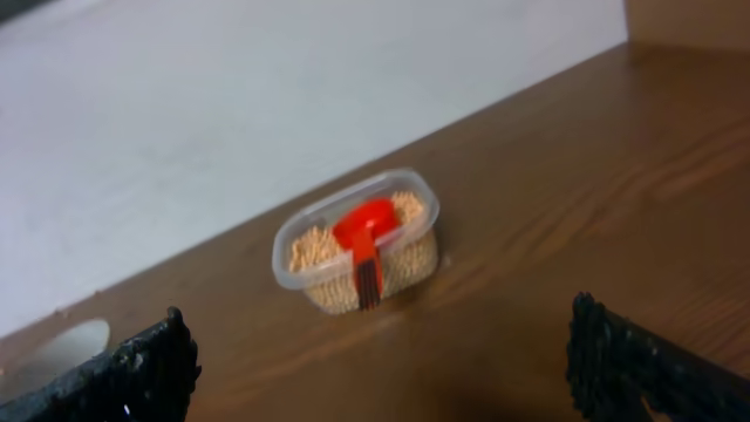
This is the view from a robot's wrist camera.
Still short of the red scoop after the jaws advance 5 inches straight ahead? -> Yes
